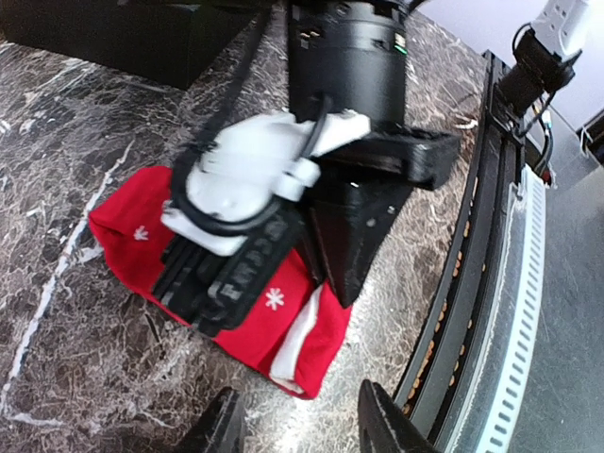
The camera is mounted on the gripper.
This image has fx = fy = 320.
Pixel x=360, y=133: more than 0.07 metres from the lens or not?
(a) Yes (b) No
a

